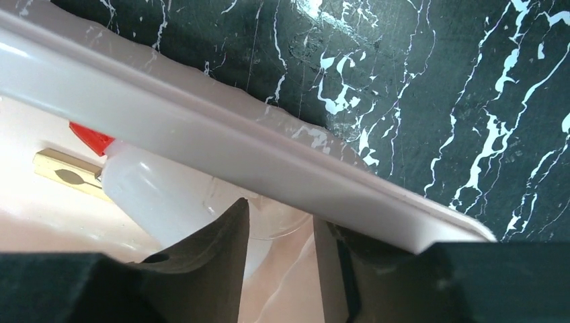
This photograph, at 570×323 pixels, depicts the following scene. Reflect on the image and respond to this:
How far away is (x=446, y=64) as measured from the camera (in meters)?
0.197

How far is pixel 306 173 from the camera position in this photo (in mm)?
86

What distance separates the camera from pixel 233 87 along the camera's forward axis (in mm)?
196

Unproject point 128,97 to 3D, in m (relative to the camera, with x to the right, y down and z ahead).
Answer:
(-0.041, -0.017, 0.075)

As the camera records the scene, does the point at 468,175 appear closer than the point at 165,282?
No

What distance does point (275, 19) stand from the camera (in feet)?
0.588

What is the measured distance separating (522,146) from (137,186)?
290 mm

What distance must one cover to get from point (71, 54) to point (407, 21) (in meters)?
0.183

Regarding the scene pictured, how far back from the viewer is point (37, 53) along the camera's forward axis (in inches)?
2.74

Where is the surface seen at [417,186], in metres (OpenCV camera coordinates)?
(0.110, 0.018, 0.242)

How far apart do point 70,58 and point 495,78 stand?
0.798 ft

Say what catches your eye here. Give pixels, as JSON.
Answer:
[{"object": "small clear glass beaker", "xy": [273, 222]}]

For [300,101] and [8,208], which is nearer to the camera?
[300,101]

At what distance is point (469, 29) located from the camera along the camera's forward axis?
0.615 ft

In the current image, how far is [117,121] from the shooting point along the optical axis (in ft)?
0.254

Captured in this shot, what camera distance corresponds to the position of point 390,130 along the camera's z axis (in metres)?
0.217

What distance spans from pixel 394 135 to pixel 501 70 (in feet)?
0.273
